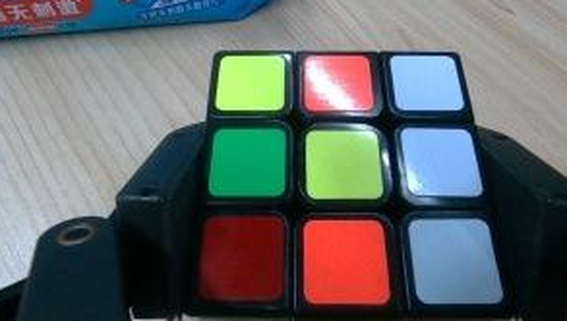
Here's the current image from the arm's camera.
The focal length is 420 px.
Query: Where along the depth axis is the multicolour puzzle cube located at (345,184), counting from the camera? In inches, please.
Result: Approximately 2.9 inches.
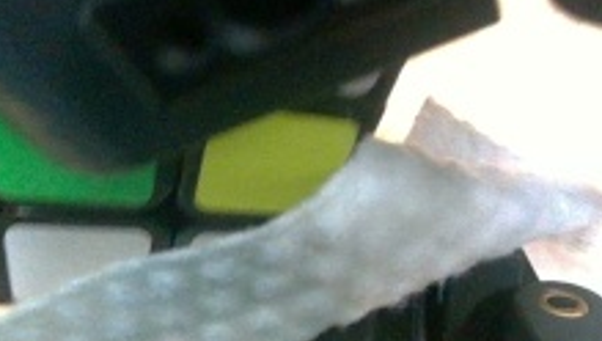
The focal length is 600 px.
Query: Where along the depth axis is the white wipe located at (226,301), counting from the camera? In inches, please.
Result: Approximately 3.0 inches.
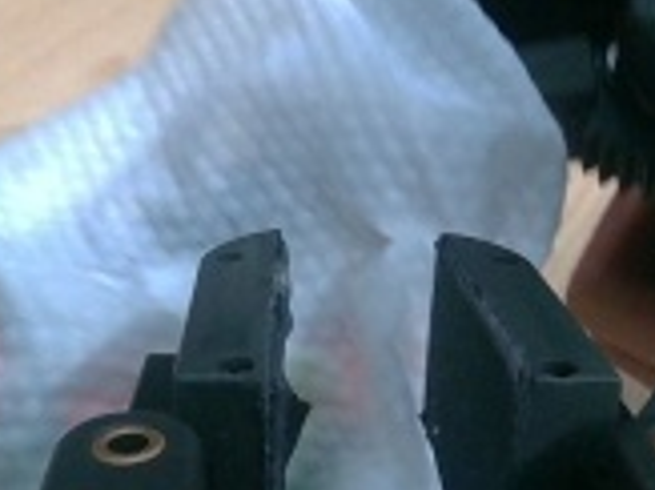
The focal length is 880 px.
Query: Where along the depth axis is the surface at (431,78), counting from the camera? In inches, please.
Result: Approximately 4.7 inches.
